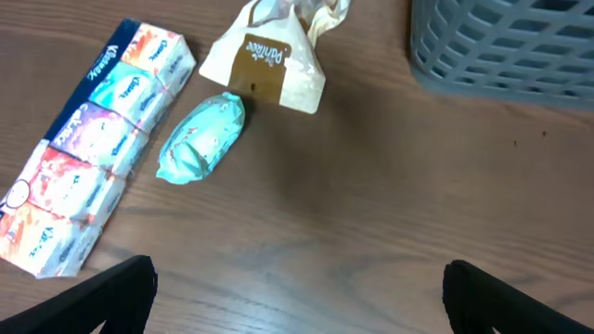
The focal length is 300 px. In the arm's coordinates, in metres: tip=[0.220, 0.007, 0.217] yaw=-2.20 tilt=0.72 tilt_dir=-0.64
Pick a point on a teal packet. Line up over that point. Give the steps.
Teal packet: at (201, 138)
Going straight down, the gripper lands at: (295, 255)
Gap right in the picture ≈ -0.097 m
Gap up in the picture ≈ 0.114 m
Picture right, in the arm's axes = (cos(yaw), sin(yaw)) = (cos(-2.20), sin(-2.20)) = (-0.589, -0.808)
Picture up, in the arm's axes = (-sin(yaw), cos(yaw)) = (0.808, -0.589)
Move = gap right × picture right + gap up × picture up = -0.097 × (-0.589, -0.808) + 0.114 × (0.808, -0.589) = (0.149, 0.011) m
New position = tip + move = (0.220, 0.007) + (0.149, 0.011) = (0.369, 0.018) m
Length of the move = √(0.149² + 0.011²) = 0.149 m
Lined up before moving (within 0.02 m)? 0.149 ≥ 0.02, so no
